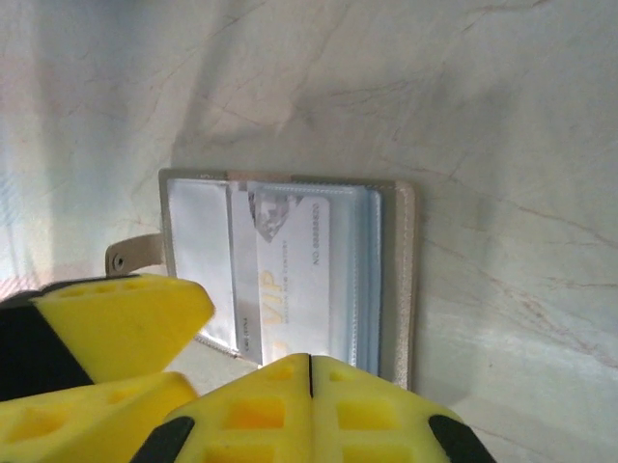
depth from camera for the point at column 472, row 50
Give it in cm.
It's about 11.6 cm away.
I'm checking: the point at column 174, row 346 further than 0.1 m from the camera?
Yes
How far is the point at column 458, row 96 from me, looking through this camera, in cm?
Approximately 12.1 cm.
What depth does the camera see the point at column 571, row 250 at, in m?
Approximately 0.111 m.
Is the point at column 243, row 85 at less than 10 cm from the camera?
No
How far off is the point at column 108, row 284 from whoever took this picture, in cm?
15.3 cm from the camera.
